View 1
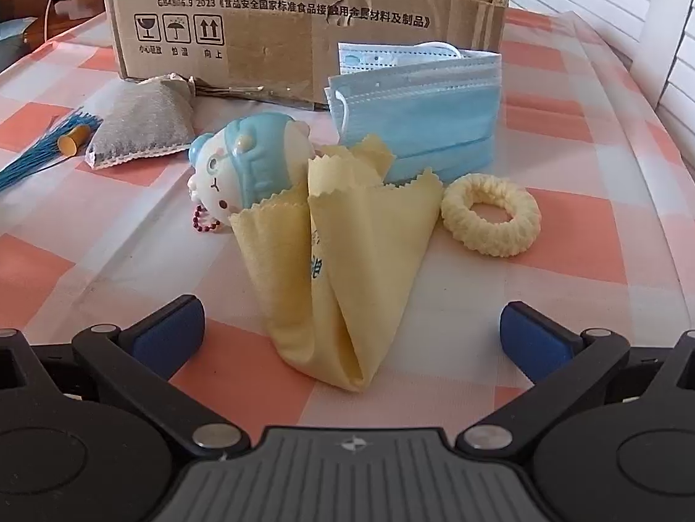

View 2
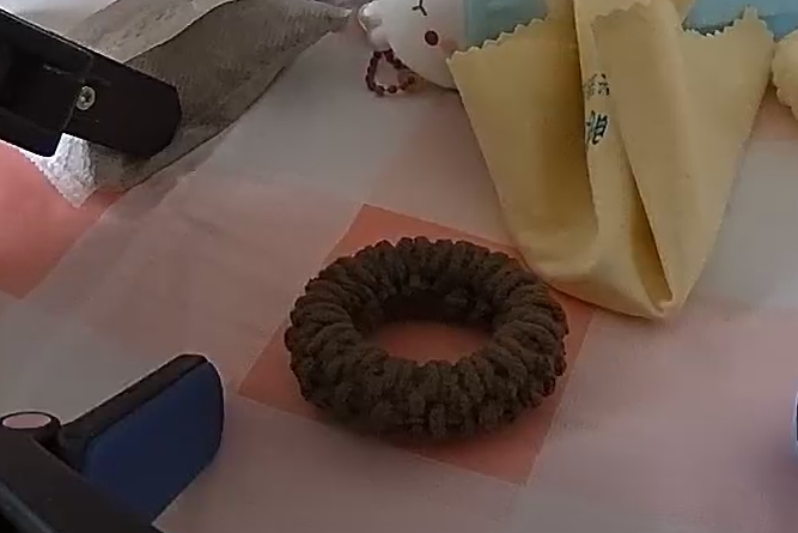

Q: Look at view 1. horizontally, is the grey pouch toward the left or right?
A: left
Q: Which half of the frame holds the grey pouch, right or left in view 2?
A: left
